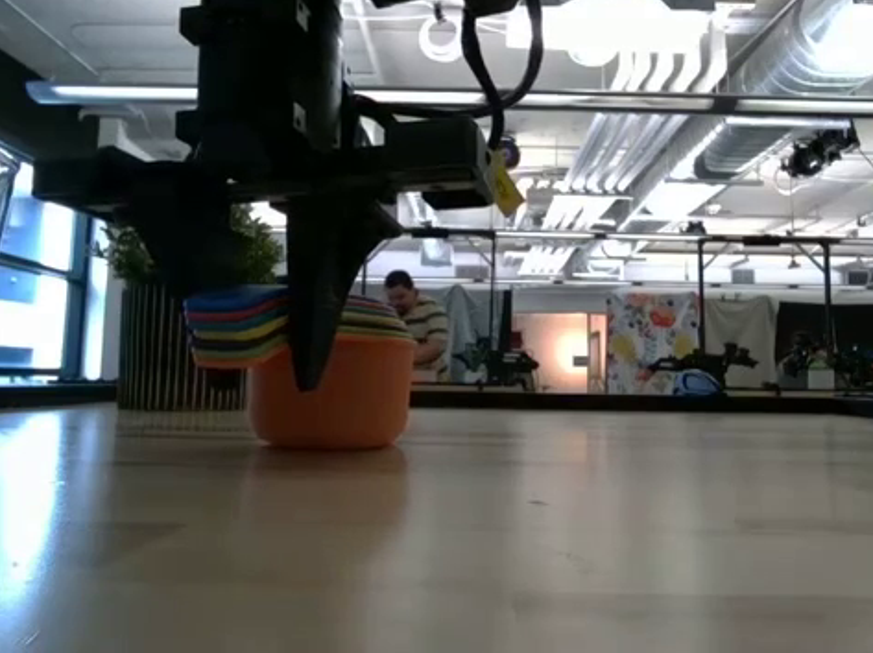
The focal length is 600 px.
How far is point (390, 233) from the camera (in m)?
0.256
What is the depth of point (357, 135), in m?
0.270
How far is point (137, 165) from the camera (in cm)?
23.5
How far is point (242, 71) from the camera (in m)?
0.225
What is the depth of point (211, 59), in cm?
22.9
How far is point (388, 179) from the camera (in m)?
0.235
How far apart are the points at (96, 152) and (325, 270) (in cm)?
10.1
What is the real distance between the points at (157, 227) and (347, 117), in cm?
9.4
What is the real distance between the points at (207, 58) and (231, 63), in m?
0.013
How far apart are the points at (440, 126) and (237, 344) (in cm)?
12.4
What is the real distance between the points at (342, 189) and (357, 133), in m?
0.056
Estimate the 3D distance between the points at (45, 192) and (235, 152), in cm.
7.3
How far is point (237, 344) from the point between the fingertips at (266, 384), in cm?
2.3
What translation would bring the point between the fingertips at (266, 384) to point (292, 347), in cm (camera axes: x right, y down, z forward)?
1.4, -1.5, -1.2
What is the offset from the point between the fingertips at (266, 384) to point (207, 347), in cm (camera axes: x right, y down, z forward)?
-2.2, -1.5, -0.5
